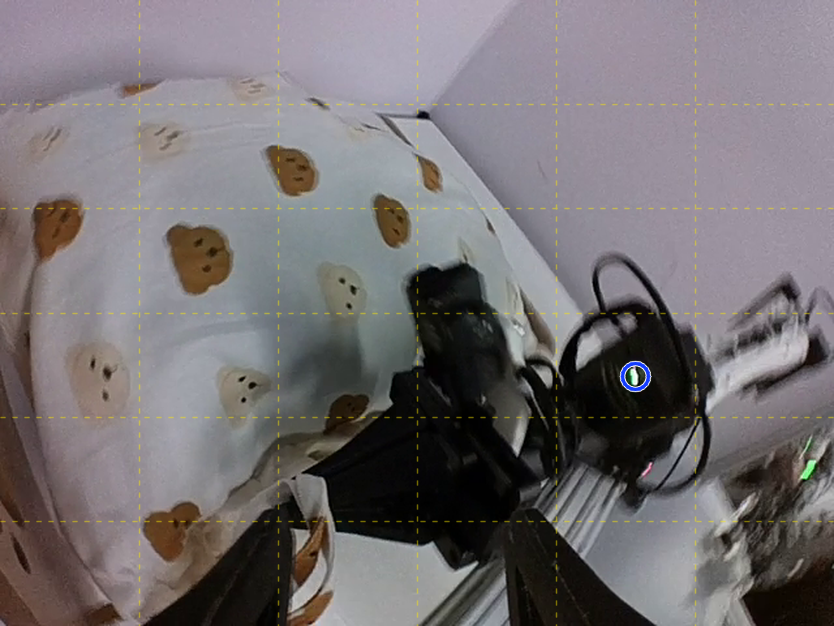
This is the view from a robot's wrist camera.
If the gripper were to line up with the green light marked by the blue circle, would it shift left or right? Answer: right
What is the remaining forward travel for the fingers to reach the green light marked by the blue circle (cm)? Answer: 10.1
